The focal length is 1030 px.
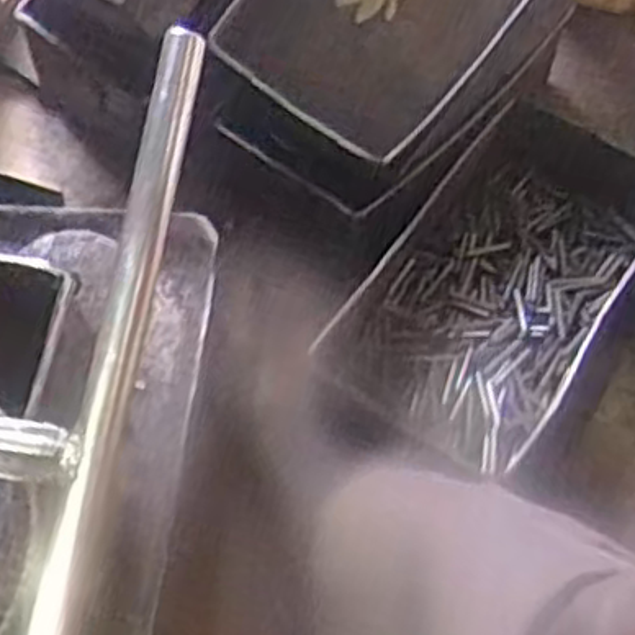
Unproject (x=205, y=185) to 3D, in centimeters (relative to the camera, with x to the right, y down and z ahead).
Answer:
(-16.6, -19.6, 153.7)

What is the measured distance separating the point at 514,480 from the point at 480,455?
59mm

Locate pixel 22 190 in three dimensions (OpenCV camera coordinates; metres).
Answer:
(-0.502, -0.216, 1.771)

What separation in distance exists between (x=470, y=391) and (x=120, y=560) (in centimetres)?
68.5

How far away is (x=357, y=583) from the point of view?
145.8 cm

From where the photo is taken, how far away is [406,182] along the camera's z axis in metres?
1.59

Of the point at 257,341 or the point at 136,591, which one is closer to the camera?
the point at 136,591

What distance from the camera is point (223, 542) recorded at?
1.46 metres

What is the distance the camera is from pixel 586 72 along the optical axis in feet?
6.48

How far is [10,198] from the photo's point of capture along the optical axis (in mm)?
1766

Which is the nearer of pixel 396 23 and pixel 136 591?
pixel 136 591

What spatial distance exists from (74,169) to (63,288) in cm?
99.6

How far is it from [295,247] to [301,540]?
436mm

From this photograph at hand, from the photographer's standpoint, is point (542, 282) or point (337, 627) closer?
point (337, 627)

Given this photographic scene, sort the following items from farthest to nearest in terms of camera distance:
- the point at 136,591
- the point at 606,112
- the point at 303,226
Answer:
the point at 606,112 > the point at 303,226 > the point at 136,591

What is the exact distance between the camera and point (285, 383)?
59.96 inches

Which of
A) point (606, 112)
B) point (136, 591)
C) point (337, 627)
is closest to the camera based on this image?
point (136, 591)

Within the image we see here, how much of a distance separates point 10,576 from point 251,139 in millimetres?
890

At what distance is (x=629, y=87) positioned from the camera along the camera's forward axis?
1989mm

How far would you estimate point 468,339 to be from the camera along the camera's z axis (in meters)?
1.57

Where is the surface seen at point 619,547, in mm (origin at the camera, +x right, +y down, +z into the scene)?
(423, 321, 1449)

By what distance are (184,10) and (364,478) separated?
0.87 meters

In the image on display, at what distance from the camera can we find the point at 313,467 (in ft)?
4.91
